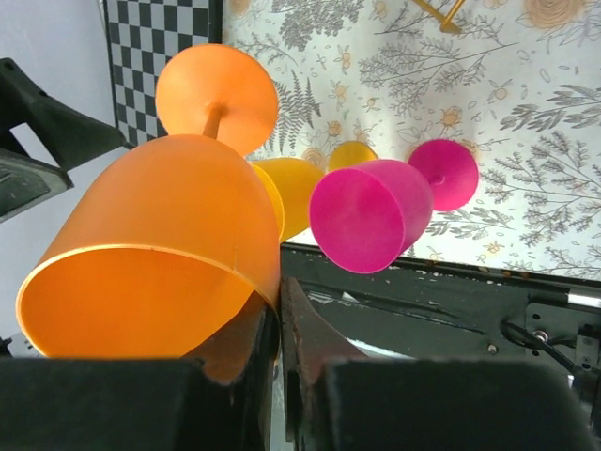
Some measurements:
### The spot at (x=301, y=86): how much farther than the spot at (x=590, y=211)?
15.5 centimetres

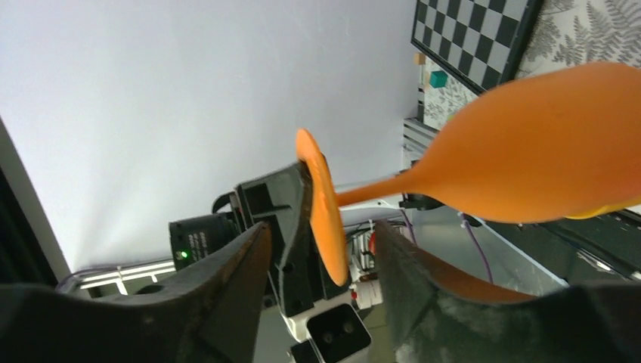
### The spot at (x=298, y=255): how much farther than the spot at (x=482, y=192)?
5.7 centimetres

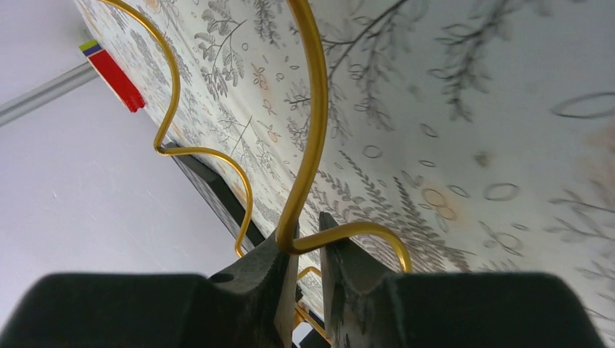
### The spot at (x=352, y=188): how much farther than the spot at (x=261, y=25)?
3.0 centimetres

